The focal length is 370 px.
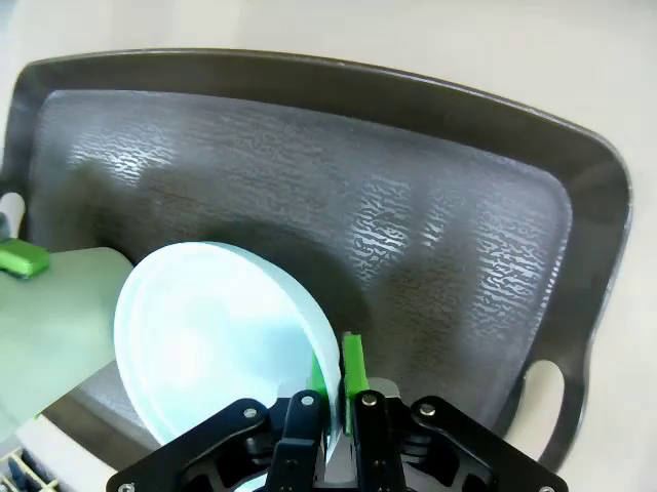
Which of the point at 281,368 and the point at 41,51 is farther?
the point at 41,51

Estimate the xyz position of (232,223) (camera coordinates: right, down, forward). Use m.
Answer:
(-0.049, -0.015, 0.183)

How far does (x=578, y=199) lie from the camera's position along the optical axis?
140 millimetres

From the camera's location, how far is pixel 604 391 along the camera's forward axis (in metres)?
0.156

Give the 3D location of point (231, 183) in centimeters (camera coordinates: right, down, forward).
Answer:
(-4.9, -3.5, 17.9)

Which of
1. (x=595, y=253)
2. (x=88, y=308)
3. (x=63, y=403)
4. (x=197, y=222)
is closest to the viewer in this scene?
(x=595, y=253)

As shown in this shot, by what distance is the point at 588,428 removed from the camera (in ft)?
0.527

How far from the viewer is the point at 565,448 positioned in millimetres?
132

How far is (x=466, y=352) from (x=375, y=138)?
108 millimetres

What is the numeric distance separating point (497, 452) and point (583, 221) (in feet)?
0.372

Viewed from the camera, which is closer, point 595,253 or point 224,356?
point 595,253

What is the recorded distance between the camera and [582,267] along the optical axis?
5.44 inches

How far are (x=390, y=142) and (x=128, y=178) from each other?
14.8 cm

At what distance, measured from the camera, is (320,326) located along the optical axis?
13.1cm

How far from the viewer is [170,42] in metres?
0.177

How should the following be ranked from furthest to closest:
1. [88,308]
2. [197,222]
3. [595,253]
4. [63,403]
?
[63,403], [197,222], [88,308], [595,253]

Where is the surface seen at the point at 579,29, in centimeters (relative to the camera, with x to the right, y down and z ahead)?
(12.0, -10.8, 12.7)

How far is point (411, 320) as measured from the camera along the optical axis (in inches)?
6.73

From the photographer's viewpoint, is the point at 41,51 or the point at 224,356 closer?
the point at 224,356

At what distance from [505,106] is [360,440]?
0.124 meters

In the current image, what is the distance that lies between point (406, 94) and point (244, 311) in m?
0.115

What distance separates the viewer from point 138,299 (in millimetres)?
156
